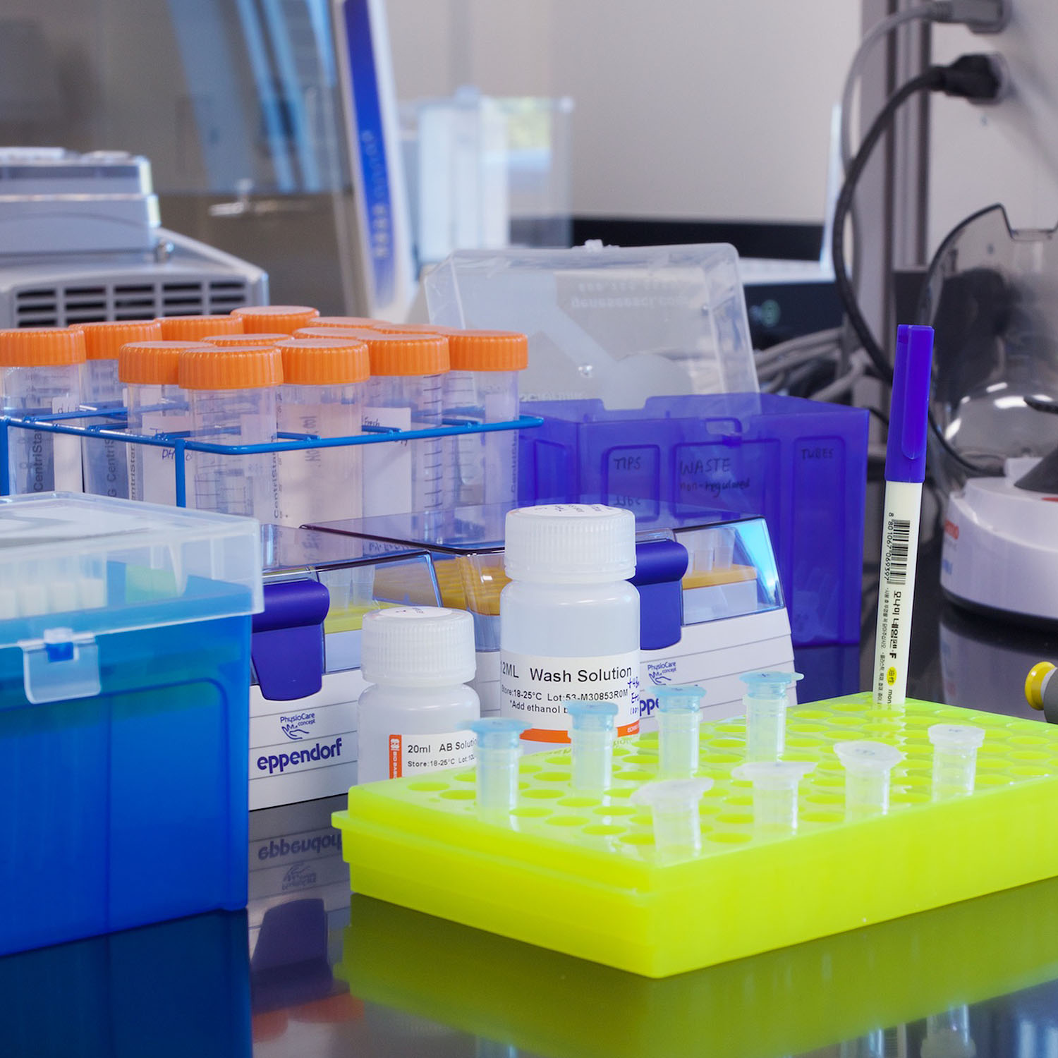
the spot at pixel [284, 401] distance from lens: 73 centimetres.
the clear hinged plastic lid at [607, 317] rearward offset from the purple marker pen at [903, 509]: 25 centimetres.
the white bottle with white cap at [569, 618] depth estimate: 66 centimetres.
